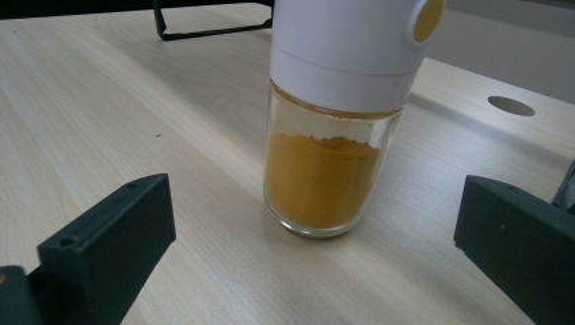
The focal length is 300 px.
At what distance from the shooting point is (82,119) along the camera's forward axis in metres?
0.239

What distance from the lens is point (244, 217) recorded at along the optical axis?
17.7cm

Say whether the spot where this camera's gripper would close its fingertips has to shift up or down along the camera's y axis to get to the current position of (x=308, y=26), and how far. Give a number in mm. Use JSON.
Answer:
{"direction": "up", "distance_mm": 56}

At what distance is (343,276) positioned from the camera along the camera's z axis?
15.3cm

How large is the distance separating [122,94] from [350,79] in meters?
0.246

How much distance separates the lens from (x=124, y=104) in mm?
264

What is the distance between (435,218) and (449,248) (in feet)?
0.076

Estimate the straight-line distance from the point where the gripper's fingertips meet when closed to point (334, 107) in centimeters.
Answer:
3.2

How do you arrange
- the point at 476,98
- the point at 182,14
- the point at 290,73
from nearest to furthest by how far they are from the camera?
the point at 290,73 → the point at 476,98 → the point at 182,14

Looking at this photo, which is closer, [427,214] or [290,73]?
[290,73]

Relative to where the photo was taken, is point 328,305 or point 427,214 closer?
point 328,305

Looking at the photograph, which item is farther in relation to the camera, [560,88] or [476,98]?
[560,88]

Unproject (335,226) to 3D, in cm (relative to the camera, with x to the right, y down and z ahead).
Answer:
(2.7, 3.6, 16.3)

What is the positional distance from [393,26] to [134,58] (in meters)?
0.337

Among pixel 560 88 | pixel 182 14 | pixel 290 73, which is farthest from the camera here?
pixel 560 88

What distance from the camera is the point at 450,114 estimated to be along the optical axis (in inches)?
12.34

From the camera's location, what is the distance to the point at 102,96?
0.271m

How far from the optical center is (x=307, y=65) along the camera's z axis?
11.4 centimetres

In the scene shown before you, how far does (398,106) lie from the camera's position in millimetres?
126

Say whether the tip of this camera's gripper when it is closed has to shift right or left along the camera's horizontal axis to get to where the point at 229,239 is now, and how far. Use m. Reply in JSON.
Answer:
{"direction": "left", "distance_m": 0.041}

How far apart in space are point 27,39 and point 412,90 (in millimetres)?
473

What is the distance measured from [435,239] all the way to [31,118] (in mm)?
311

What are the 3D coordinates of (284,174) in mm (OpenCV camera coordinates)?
(-1, 6, 151)

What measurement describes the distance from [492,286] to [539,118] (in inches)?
10.62

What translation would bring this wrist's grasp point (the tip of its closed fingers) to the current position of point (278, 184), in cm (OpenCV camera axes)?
(-1.3, 0.5, 4.5)

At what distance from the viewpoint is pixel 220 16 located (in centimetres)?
53.0

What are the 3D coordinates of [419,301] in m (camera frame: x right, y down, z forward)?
(0.066, 0.070, 0.146)
